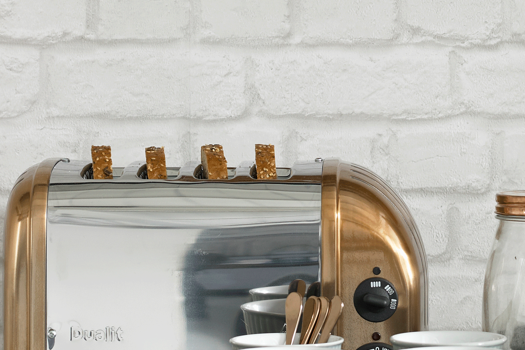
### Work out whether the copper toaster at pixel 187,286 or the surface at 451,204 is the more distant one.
The surface at 451,204.

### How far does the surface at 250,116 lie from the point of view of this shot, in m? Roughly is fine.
1.41 m.

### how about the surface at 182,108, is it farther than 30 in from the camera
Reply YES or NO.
YES.

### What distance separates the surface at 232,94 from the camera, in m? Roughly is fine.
1.40 m.

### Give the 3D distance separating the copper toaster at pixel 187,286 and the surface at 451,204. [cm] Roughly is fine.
37 cm.

